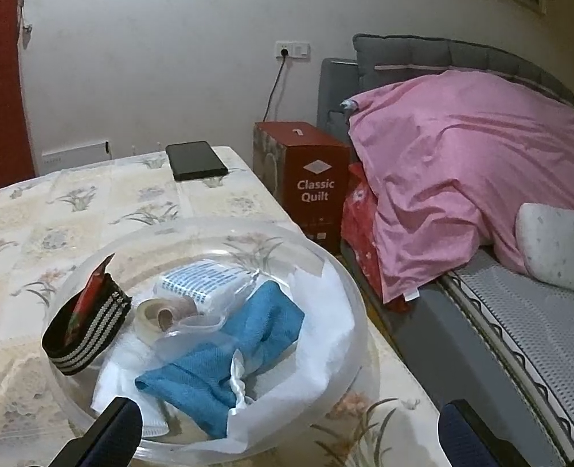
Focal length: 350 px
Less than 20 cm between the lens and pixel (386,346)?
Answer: No.
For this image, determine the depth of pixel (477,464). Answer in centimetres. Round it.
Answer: ~7 cm.
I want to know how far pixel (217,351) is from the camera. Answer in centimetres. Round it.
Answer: ~18 cm.
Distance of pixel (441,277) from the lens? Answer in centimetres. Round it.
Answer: ~96 cm.
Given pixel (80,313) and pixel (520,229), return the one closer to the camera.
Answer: Pixel (80,313).
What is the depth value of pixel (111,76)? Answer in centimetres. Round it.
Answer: ~150 cm.
